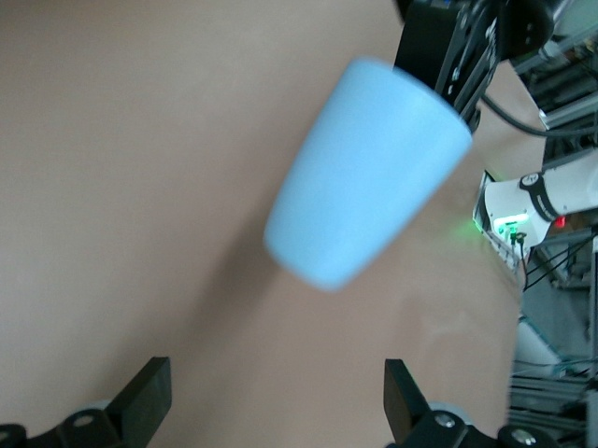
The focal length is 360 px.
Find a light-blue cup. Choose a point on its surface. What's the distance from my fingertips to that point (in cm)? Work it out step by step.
Where the fingertips would meet: pixel (279, 364), depth ≈ 16.4 cm
Light-blue cup: pixel (385, 142), depth ≈ 24.4 cm
Ahead = object depth − fingertip depth = 24.4 − 16.4 = 8.0 cm
Right of the fingertips ≈ 6.7 cm
Down from the fingertips ≈ -12.0 cm
Straight-line distance = √(ahead² + right² + down²) = √(8.0² + 6.7² + (-12.0)²) = 15.9 cm
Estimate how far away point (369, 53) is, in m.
0.805
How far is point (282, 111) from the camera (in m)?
0.615
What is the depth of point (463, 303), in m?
0.799
